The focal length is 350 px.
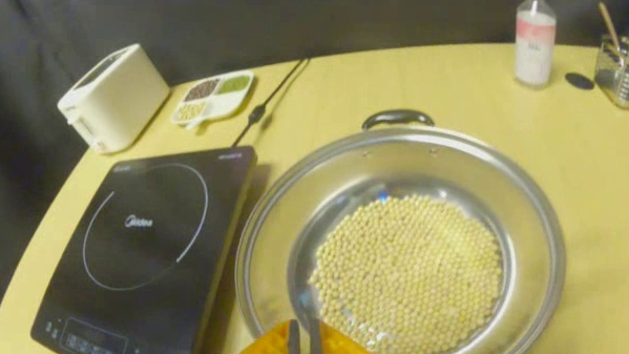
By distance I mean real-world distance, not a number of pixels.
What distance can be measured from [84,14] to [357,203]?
71.7cm

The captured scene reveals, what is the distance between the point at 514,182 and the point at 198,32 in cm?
62.8

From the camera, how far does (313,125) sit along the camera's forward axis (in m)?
0.509

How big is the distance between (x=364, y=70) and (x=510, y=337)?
0.529 metres

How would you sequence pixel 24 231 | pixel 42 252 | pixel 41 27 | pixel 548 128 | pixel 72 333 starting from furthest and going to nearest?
1. pixel 24 231
2. pixel 41 27
3. pixel 42 252
4. pixel 548 128
5. pixel 72 333

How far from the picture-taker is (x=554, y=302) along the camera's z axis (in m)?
0.198

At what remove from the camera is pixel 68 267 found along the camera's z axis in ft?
1.055

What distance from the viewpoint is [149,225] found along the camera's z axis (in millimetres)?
349

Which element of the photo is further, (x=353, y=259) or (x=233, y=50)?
(x=233, y=50)

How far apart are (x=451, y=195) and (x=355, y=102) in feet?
0.839

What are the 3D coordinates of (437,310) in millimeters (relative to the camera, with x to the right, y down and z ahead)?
(112, 134, 267)

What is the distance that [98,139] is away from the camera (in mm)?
533

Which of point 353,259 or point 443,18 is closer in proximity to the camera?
point 353,259

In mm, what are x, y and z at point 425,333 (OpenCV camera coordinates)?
(99, 153, 254)

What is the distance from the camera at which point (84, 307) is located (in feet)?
0.915

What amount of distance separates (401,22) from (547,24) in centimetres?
28.3

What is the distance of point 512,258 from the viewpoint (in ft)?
0.882

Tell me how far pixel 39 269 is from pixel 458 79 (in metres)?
0.799

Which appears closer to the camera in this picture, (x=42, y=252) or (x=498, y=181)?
(x=498, y=181)

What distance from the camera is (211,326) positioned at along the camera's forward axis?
304mm

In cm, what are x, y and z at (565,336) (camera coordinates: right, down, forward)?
(23.2, 15.9, 20.9)

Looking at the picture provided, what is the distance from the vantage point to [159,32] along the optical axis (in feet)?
1.922

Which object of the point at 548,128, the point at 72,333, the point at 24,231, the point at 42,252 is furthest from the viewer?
the point at 24,231
